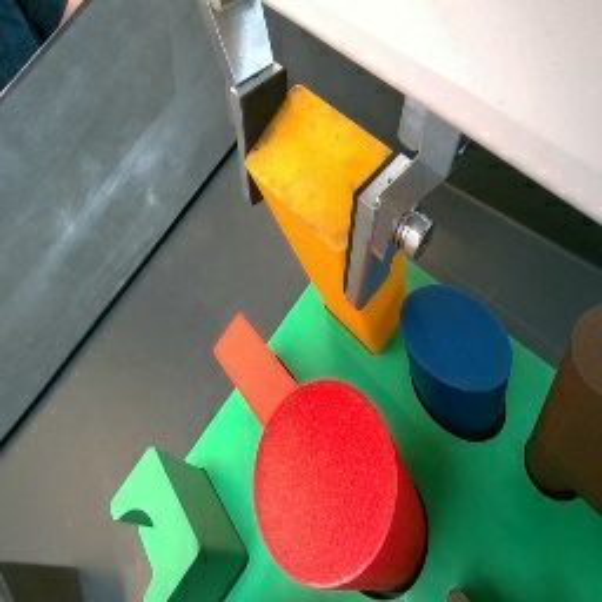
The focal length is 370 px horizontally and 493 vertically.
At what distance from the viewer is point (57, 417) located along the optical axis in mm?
403

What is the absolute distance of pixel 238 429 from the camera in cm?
23.8

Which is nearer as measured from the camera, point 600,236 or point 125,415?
point 600,236

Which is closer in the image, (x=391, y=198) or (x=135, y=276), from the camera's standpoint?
(x=391, y=198)

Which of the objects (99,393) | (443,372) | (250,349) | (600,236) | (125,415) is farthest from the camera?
(99,393)

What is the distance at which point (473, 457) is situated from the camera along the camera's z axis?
7.56 inches

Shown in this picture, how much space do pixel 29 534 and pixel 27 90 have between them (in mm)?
362

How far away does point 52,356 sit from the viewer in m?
0.421

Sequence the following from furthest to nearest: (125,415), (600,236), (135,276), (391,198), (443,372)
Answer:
(135,276) → (125,415) → (600,236) → (443,372) → (391,198)

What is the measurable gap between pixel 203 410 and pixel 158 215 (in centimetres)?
20.1

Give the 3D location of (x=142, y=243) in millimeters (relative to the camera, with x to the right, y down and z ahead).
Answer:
(-181, -51, 435)

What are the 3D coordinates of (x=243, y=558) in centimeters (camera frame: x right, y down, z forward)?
(-2.8, 10.5, 19.8)

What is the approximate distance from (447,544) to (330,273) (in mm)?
124

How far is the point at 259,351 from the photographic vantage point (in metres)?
0.208

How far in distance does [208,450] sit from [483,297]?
0.215m

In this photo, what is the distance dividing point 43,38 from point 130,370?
2.322 feet

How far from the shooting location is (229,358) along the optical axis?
21.2 centimetres

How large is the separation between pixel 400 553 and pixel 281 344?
148 millimetres

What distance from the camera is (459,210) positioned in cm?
30.8

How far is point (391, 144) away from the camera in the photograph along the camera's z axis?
35.6 cm

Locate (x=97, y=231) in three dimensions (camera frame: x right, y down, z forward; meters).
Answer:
(-0.230, -0.061, 0.427)

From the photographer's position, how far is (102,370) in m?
0.402

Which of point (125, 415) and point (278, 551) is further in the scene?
point (125, 415)
